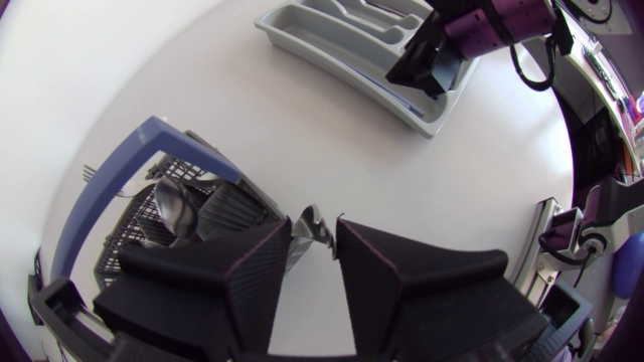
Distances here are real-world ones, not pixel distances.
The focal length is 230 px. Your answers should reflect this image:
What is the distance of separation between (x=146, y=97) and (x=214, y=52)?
7.43 inches

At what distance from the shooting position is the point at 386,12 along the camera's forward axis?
374 mm

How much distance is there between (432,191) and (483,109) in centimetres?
19.1

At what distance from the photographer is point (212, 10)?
509mm

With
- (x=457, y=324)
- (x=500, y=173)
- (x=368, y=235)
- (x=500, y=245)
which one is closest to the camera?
(x=457, y=324)

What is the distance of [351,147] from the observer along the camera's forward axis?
0.300 metres

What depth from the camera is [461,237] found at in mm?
238

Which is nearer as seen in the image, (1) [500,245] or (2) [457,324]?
(2) [457,324]

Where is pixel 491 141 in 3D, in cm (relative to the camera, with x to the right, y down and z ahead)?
(28.3, -3.6, 27.9)

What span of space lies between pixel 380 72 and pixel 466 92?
0.519ft

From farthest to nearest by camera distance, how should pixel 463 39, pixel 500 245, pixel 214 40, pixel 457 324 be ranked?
pixel 214 40
pixel 500 245
pixel 463 39
pixel 457 324

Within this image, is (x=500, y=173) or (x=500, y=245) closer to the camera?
(x=500, y=245)

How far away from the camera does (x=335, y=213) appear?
27.0 cm

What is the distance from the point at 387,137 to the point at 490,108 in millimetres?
216

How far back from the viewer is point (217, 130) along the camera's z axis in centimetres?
33.6

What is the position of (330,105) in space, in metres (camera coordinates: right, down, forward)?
(0.026, -0.087, 0.328)

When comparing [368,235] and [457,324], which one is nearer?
[457,324]

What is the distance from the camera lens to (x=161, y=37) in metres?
0.456

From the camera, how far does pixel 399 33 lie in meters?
0.320

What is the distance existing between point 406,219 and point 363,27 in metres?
0.344

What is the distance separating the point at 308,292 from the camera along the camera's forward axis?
23.8 centimetres

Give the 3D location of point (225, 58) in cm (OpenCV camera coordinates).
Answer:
(-17.4, -21.1, 40.1)

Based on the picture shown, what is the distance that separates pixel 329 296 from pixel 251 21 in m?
0.557
